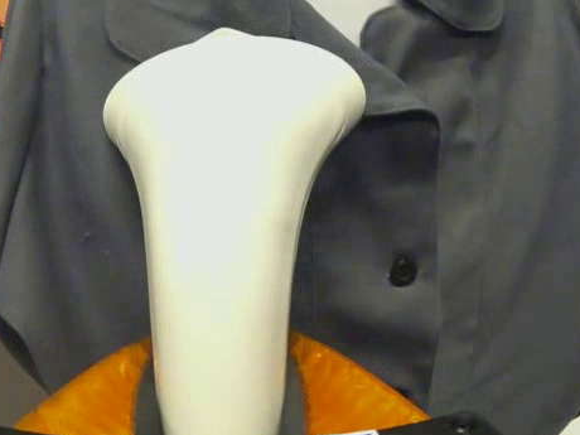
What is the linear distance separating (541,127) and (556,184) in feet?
0.128

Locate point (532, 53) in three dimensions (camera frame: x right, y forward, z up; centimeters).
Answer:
(15.1, 19.1, 10.1)

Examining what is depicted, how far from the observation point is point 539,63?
0.190m

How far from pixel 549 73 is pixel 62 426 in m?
0.282

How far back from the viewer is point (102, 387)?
99 mm

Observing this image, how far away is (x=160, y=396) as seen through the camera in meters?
0.099

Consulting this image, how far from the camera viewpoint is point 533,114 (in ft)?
0.636

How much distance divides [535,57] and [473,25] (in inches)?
1.88

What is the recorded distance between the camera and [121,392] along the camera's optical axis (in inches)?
3.88

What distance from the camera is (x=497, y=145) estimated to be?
199mm

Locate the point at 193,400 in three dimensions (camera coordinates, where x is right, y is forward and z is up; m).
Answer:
(-0.023, 0.096, -0.057)

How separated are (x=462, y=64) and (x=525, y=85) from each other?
4.5 cm

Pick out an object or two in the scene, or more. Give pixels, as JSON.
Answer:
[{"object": "steamer", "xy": [230, 203]}]

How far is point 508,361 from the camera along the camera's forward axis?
0.717 feet

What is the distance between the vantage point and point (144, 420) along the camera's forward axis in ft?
0.287
